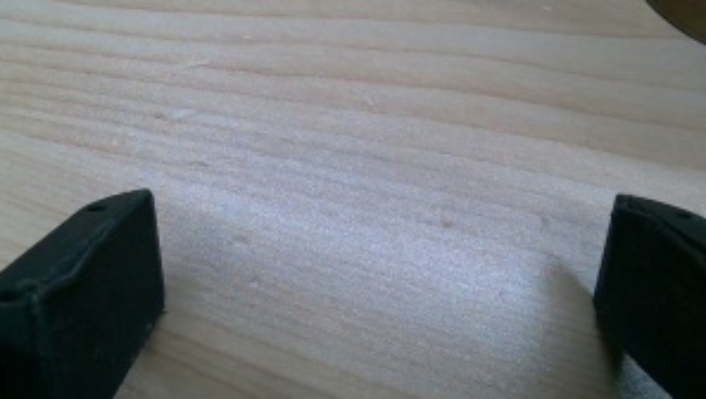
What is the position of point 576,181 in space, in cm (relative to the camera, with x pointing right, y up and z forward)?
(4.8, 0.4, 11.3)

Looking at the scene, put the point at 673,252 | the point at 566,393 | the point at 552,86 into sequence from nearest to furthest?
the point at 673,252
the point at 566,393
the point at 552,86

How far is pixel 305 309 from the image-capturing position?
0.324 feet

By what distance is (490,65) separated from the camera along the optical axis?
12.7 centimetres

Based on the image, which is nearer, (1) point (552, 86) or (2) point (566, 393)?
(2) point (566, 393)

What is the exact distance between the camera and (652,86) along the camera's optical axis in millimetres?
126

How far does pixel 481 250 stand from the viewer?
106 mm

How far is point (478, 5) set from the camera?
136mm

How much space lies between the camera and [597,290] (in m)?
0.100

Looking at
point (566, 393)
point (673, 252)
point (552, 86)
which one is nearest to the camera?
point (673, 252)

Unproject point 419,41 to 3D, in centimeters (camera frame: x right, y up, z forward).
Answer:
(1.6, 4.0, 13.0)

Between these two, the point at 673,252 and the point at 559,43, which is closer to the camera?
the point at 673,252

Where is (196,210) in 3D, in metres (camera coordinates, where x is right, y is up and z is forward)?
(-0.033, -0.002, 0.107)

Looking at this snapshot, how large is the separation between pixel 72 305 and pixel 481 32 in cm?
11.2

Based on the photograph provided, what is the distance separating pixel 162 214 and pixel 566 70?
3.95 inches

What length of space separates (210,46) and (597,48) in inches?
3.80

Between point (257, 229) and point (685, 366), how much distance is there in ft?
0.247

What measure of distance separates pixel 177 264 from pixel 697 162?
0.114 meters

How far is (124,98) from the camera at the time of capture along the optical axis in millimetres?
120

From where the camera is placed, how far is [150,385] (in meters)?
0.091

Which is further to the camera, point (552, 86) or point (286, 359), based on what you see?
point (552, 86)

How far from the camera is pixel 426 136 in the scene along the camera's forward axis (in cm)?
11.7

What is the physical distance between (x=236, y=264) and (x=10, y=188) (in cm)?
5.3
